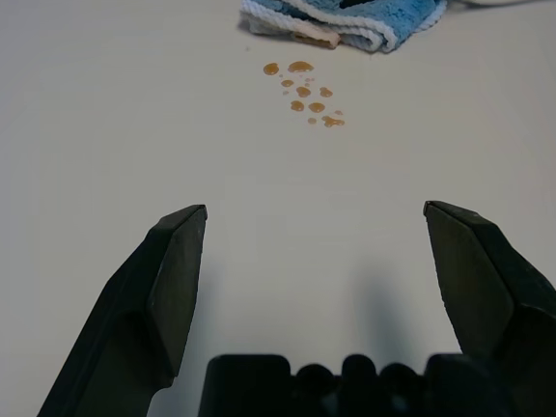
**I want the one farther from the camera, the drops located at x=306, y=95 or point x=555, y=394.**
The drops located at x=306, y=95.

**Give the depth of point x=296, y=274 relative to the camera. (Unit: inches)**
Approximately 7.0 inches.

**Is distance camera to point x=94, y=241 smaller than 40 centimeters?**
Yes.

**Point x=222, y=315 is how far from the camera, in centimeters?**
Approximately 16.8 centimeters.

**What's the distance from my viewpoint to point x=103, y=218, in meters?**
Approximately 0.201 meters.

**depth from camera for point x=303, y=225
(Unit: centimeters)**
Approximately 19.5 centimeters.

